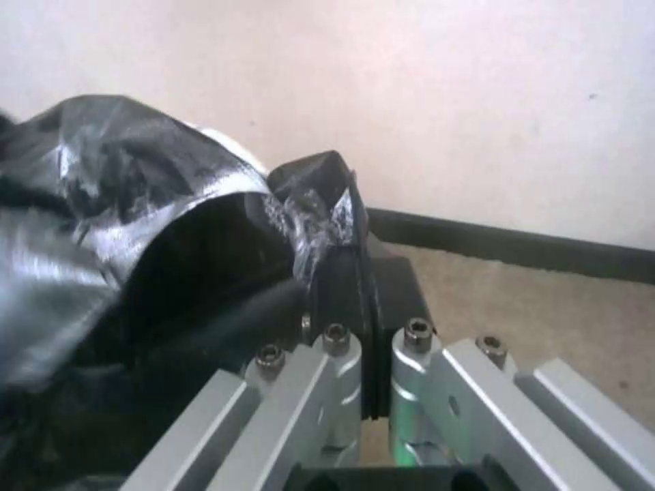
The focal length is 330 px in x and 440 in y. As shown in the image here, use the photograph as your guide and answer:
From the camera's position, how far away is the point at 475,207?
52.4 centimetres

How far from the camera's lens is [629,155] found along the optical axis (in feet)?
1.342

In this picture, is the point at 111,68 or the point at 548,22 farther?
the point at 111,68

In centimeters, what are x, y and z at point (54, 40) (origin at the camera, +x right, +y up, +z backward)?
(-41.2, 23.1, -49.1)

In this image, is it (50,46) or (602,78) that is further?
(50,46)

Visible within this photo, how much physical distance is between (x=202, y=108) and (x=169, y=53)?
73mm

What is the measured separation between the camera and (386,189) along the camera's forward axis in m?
0.541

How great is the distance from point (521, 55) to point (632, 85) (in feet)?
0.393

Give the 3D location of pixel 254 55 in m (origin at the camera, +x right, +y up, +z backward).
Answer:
(-0.099, 0.187, -0.433)

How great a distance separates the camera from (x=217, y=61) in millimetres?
452

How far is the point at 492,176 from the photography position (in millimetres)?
478

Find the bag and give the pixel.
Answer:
(136, 196)

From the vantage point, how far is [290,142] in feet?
1.706

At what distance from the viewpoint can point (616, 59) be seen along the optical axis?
0.341m

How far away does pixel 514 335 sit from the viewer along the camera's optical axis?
0.509 m

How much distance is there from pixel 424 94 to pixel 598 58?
17.7cm

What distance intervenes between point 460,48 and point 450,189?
0.181 metres
